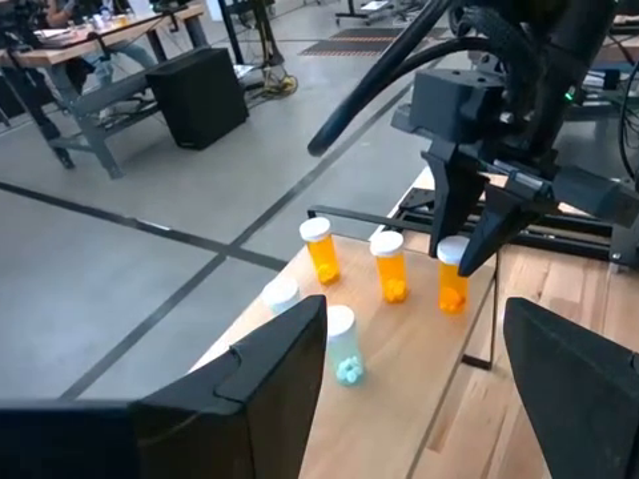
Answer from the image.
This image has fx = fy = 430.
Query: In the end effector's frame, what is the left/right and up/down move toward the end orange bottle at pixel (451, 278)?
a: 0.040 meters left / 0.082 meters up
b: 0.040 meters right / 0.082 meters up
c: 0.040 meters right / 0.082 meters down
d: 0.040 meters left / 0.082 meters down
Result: c
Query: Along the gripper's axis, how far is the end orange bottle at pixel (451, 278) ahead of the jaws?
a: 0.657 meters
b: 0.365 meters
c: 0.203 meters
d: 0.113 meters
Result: c
